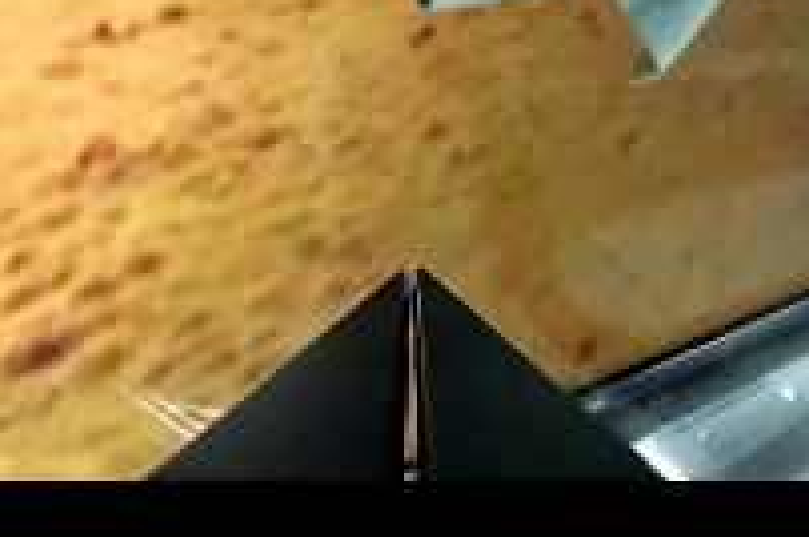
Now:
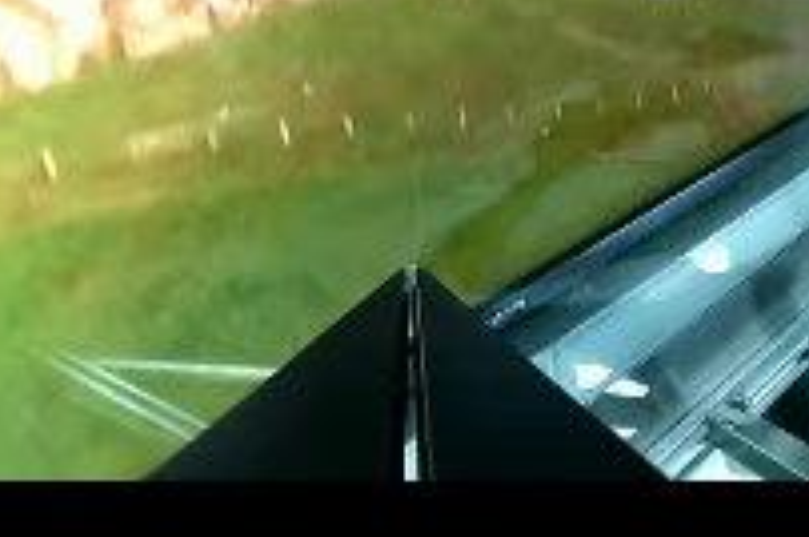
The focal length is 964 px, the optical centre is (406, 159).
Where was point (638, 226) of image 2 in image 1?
[717, 344]
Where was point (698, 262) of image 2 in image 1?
[772, 387]
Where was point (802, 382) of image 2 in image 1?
out of view
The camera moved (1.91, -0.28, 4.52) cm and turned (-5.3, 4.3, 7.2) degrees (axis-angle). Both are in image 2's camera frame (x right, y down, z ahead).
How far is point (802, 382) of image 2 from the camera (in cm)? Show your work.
Same point in image 1: out of view, so can't triangulate
Depth by eye ≈ 61.2 cm
